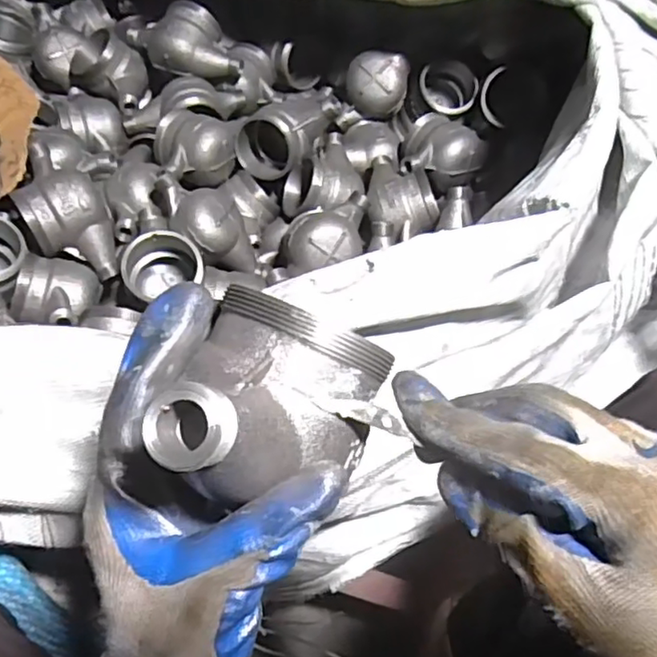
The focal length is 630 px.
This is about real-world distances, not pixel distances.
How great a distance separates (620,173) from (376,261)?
32.0cm

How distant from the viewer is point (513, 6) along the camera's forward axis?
0.714 metres

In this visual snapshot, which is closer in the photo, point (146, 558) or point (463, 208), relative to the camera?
point (146, 558)

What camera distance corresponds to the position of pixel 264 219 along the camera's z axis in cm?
77.6

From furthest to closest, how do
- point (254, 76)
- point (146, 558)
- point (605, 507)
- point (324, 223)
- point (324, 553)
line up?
point (254, 76) > point (324, 223) > point (324, 553) > point (146, 558) > point (605, 507)

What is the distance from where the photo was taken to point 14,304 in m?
0.619

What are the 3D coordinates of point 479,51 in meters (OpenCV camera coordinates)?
(0.185, -0.339, 0.769)

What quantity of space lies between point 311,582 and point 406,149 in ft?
1.697

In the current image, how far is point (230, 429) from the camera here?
0.608 feet

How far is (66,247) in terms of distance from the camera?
667mm

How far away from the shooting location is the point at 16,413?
39.3 centimetres

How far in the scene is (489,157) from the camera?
0.807m

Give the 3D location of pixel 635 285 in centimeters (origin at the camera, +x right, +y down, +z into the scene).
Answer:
(28.1, -3.9, 57.4)

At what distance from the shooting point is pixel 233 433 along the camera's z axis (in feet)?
0.615

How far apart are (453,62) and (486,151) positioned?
120 millimetres

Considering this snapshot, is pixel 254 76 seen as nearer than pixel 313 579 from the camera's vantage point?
No

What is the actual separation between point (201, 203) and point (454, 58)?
0.381 m

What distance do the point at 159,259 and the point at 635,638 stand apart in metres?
0.570

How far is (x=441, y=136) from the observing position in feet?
2.485

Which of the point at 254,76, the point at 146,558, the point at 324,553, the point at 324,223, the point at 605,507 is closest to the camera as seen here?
the point at 605,507

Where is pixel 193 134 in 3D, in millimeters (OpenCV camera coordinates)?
(-156, -225, 726)

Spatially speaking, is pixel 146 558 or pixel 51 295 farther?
pixel 51 295

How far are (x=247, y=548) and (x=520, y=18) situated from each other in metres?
0.705
